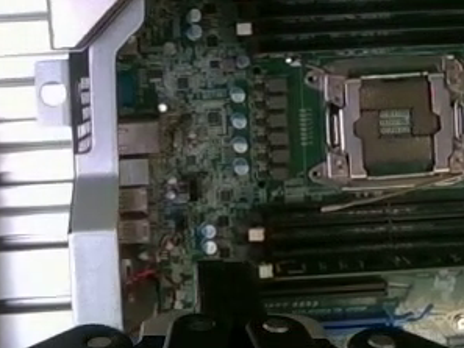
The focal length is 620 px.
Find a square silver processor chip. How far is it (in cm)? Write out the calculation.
Pixel: (396, 111)
Opposite edges: (390, 60), (395, 188)
Size in the image = sqrt((395 - 390)^2 + (188 - 60)^2) = 128 px
True size ≈ 7.4 cm
Depth = focal length * true size / size in the image = 620 * 7.4 / 128 = 35.8 cm
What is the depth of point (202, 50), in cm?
35.6
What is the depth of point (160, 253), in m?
0.358
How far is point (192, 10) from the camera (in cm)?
34.8
